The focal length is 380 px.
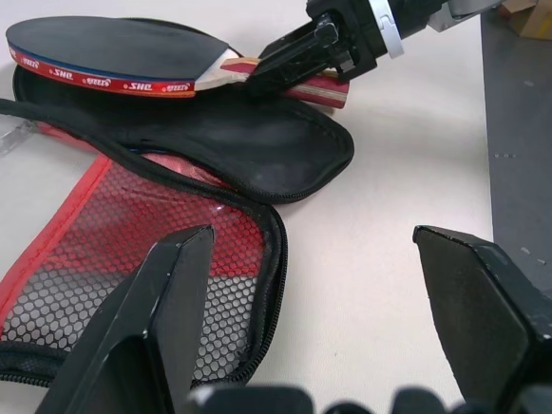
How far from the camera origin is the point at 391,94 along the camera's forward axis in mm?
319

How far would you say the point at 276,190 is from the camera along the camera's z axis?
0.215 meters

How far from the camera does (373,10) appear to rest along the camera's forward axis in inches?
8.71

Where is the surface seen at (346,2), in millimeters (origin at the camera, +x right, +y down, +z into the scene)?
(43, -125, 225)

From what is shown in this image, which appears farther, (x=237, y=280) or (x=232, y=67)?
(x=232, y=67)

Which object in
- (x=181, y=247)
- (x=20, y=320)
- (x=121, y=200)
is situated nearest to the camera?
(x=181, y=247)

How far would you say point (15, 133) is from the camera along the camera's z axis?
24.4cm

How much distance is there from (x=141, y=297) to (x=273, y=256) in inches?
5.18

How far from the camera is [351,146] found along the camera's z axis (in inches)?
10.06

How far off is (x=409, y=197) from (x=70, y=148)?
0.719ft

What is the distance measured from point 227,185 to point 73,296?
3.65 inches

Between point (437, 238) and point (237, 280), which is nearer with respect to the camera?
point (437, 238)

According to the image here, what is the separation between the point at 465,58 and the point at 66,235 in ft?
1.281

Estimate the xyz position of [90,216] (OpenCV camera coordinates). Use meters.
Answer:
(-0.096, 0.005, 0.196)

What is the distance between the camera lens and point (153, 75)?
244 millimetres

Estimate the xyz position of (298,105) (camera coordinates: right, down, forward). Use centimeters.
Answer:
(1.7, -7.5, 27.6)

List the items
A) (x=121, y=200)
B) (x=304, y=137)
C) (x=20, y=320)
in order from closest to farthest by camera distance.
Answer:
(x=20, y=320) < (x=121, y=200) < (x=304, y=137)

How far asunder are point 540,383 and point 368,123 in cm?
24.9

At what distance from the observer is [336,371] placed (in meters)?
0.165

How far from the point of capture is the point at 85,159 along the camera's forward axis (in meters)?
0.234

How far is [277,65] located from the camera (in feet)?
0.829

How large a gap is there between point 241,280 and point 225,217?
3.7 cm
